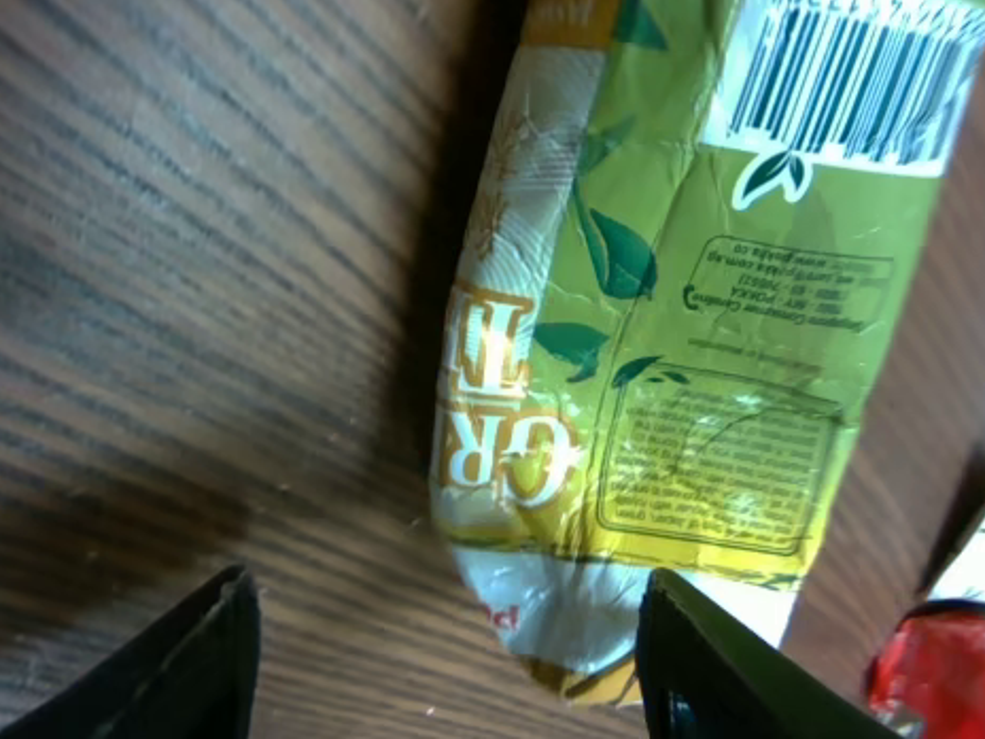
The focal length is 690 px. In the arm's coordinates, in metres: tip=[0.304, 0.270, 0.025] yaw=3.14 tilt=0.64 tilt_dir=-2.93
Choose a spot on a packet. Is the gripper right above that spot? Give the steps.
Packet: at (733, 109)
Going straight down, the gripper lands at: (342, 514)
Gap right in the image ≈ 0.040 m
Gap up in the image ≈ 0.065 m
Image right, in the arm's axes = (cos(yaw), sin(yaw)) = (cos(3.14), sin(3.14)) = (-1.000, 0.002)
Image up, in the arm's axes = (-sin(yaw), cos(yaw)) = (-0.002, -1.000)
Move = gap right * image right + gap up * image up = 0.040 * (-1.000, 0.002) + 0.065 * (-0.002, -1.000) = (-0.040, -0.065) m
New position = tip + move = (0.304, 0.270) + (-0.040, -0.065) = (0.264, 0.205) m
Length of the move = sqrt((-0.040)^2 + (-0.065)^2) = 0.076 m
Lined up (within 0.02 m)? 0.076 >= 0.02, so no
